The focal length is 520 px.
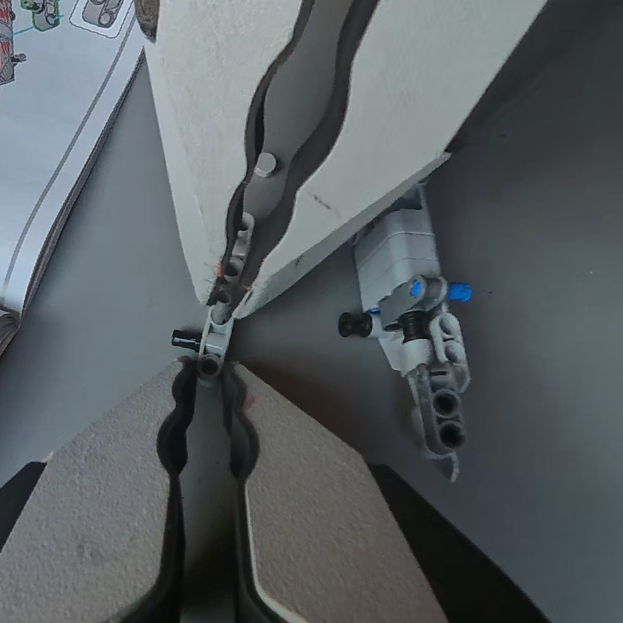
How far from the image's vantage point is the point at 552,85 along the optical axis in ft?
0.796

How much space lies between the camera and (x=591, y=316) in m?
0.202

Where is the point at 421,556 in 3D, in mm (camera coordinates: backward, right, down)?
(-76, 16, 37)

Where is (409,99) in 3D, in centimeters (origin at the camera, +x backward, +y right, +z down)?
(-10.8, 1.6, -3.6)

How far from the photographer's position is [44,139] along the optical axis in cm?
16.4

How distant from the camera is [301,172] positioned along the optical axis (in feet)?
0.394

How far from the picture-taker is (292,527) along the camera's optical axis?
78 mm

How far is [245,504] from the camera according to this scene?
82 mm

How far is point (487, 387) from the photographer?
0.178m

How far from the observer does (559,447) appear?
177 millimetres

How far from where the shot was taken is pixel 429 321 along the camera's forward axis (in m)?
0.157
